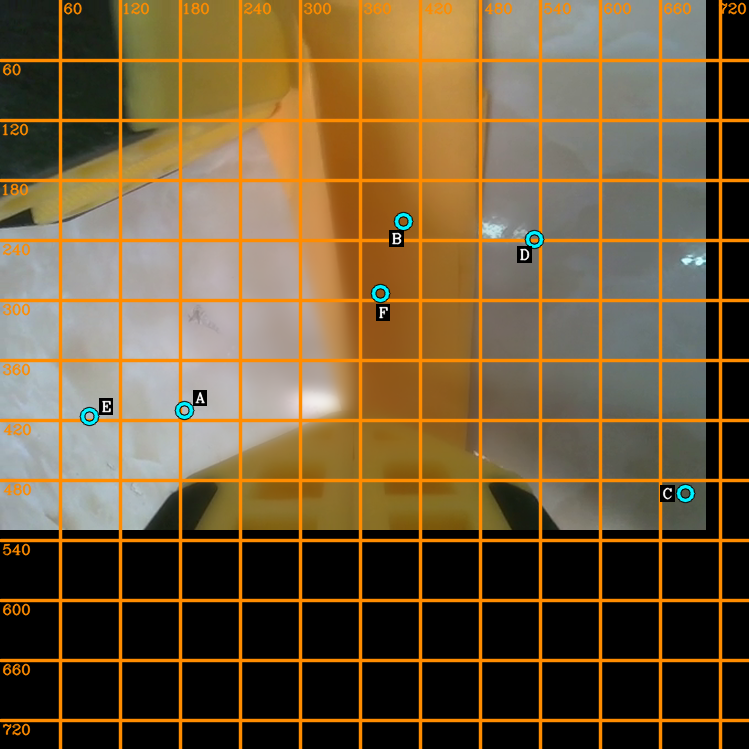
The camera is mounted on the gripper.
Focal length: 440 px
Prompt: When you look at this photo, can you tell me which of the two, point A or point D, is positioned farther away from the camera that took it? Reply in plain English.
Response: Seen from the camera, of point A and point D the further one is point A.

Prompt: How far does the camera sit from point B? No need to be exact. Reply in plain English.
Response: In this image, the depth of point B is roughly 0.10 m.

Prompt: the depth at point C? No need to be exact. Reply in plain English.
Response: Point C is at a depth of 0.08 m.

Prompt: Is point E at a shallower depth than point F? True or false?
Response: false

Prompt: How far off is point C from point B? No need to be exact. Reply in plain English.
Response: Measured point to point, point B and point C are 0.08 m apart.

